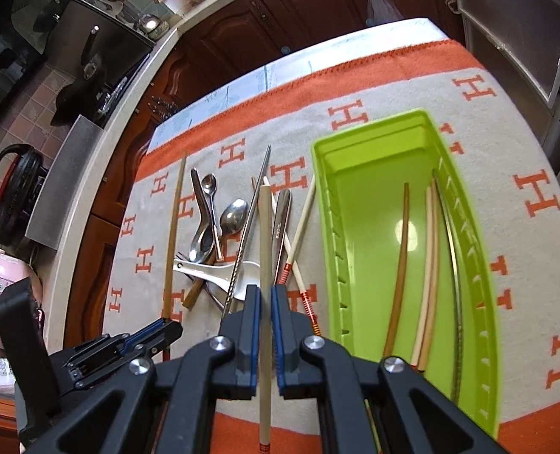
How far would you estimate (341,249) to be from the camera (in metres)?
0.216

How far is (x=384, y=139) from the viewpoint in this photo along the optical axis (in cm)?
22.4

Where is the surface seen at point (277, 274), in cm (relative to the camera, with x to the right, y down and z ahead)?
(-0.2, 4.7, 25.4)

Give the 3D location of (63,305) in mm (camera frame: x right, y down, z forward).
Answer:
(-437, 163, 373)

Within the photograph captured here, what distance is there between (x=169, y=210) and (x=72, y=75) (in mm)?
1119

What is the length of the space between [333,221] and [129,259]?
368 mm

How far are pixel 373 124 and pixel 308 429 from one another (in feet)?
0.918

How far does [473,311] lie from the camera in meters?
0.152

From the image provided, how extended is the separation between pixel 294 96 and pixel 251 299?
0.333m

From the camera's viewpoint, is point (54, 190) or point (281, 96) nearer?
point (281, 96)

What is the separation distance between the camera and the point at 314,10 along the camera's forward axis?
0.700 metres

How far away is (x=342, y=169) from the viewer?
261 millimetres

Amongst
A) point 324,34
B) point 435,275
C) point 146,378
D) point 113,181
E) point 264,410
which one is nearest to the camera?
point 146,378

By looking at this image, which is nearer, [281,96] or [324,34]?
[281,96]

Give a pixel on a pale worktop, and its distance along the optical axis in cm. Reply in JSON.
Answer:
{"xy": [102, 144], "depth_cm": 49.8}

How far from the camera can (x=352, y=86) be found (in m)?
0.305

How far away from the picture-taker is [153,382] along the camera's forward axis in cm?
6.2

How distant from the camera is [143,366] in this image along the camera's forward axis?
63 millimetres
